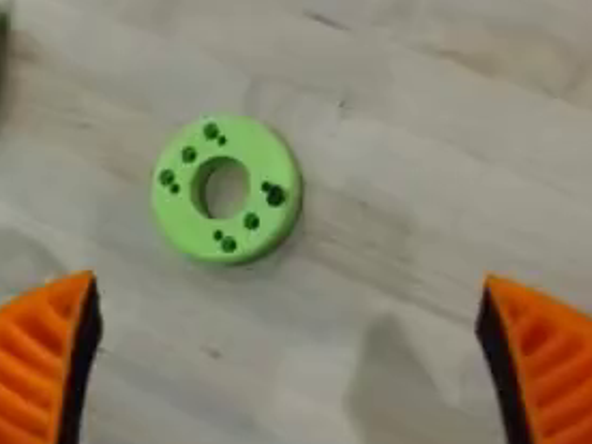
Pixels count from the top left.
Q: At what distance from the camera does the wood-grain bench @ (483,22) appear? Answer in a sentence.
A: That's 46.1 cm.
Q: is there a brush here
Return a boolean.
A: False
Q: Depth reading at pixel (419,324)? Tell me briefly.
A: Somewhere near 44.6 cm.
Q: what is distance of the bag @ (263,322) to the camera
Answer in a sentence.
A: I don't see the bag anywhere in the frame.
